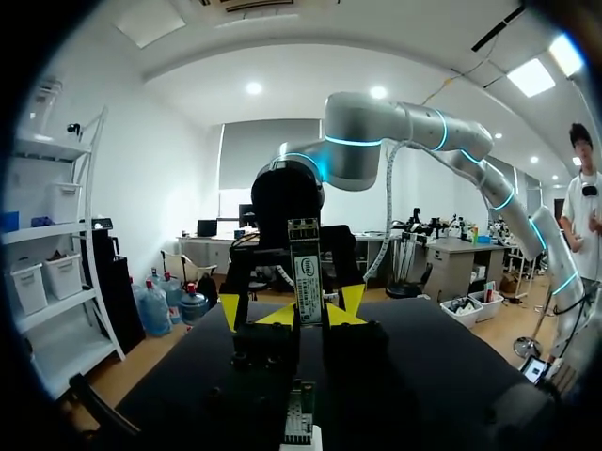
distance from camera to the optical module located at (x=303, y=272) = 9.8 cm
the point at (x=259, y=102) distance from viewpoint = 221.8 cm
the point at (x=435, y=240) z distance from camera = 183.3 cm
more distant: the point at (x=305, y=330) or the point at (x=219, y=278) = the point at (x=219, y=278)
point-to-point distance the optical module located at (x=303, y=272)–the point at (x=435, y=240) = 219.9 cm
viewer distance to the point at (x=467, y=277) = 151.0 cm
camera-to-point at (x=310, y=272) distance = 9.8 cm
